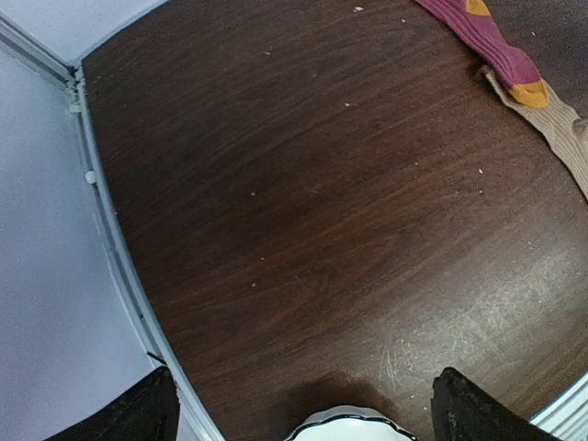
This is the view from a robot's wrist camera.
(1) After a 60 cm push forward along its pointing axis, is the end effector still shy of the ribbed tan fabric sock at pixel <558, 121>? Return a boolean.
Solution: false
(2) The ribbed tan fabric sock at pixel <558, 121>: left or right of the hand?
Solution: right
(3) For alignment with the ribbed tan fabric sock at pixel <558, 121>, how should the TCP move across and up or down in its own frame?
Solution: right 30.8 cm, up 9.5 cm
